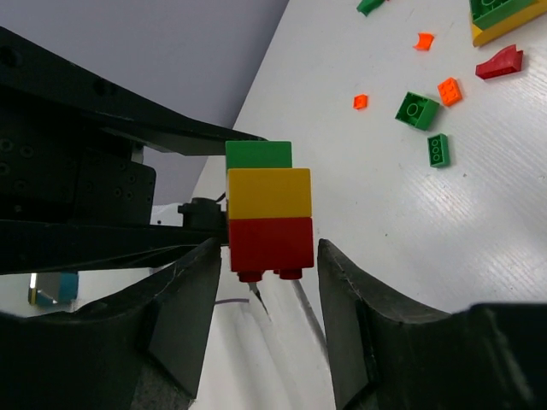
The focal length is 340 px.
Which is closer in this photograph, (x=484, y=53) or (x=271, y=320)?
(x=484, y=53)

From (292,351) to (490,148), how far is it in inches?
15.31

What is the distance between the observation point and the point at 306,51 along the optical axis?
0.57 metres

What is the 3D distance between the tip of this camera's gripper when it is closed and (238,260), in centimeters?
2.7

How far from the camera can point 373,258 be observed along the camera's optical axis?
409mm

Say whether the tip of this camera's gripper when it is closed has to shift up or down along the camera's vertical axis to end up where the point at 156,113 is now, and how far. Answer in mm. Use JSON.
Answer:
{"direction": "up", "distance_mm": 60}

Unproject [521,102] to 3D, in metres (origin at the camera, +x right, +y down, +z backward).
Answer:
(0.212, -0.089, -0.290)

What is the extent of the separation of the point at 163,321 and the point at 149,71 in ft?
2.35

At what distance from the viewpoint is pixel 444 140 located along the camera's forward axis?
0.34m

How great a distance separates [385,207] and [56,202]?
13.31 inches

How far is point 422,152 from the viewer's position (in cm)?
36.7

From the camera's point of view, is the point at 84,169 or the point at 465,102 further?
the point at 465,102

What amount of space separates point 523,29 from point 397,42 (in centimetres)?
14.3

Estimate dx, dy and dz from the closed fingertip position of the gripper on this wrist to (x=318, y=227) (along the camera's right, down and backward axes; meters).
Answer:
(0.062, 0.018, -0.351)

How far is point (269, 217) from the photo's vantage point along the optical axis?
0.13 m

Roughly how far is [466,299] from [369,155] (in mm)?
200

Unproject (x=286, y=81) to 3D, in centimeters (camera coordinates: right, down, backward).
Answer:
(1.2, -22.2, -61.2)

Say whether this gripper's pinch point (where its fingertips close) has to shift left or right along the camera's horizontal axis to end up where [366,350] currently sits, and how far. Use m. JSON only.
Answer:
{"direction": "right", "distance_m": 0.021}

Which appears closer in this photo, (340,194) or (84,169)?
(84,169)

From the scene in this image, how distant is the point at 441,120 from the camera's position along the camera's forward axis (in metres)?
0.35

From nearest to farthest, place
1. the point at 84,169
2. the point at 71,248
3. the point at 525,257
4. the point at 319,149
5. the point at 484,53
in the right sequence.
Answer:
the point at 71,248 < the point at 84,169 < the point at 525,257 < the point at 484,53 < the point at 319,149

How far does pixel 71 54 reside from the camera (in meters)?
0.61

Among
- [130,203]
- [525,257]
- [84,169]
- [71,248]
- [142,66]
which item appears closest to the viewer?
[71,248]

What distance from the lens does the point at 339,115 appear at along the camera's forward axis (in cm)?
48.3

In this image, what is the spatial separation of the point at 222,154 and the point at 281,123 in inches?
17.66

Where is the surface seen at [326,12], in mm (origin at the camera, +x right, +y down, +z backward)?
(75, -305, -532)

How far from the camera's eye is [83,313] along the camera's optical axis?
0.220 ft
